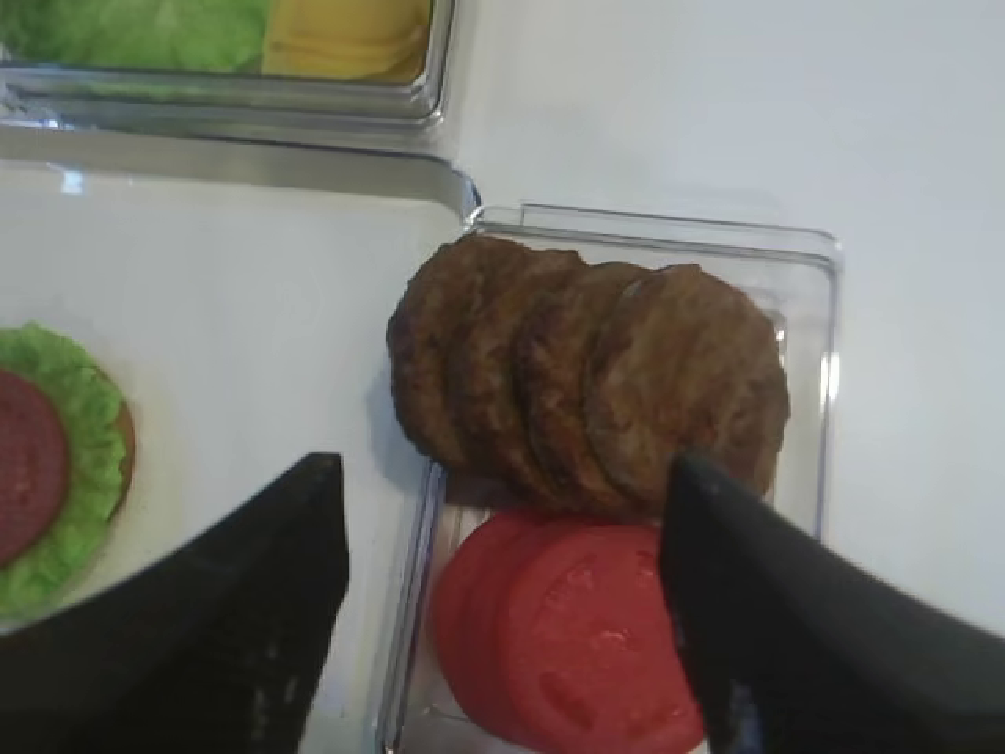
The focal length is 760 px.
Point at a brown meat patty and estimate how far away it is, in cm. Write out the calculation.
Pixel: (465, 274)
Endpoints: (414, 442), (474, 235)
Size in the image = √((474 − 414)² + (442 − 235)²) = 216 px
Actual size ≈ 7.4 cm
Depth = focal length × actual size / size in the image = 760 × 7.4 / 216 = 26.0 cm
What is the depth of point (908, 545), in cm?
28.7
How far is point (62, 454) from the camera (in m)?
0.303
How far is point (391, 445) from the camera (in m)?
0.314
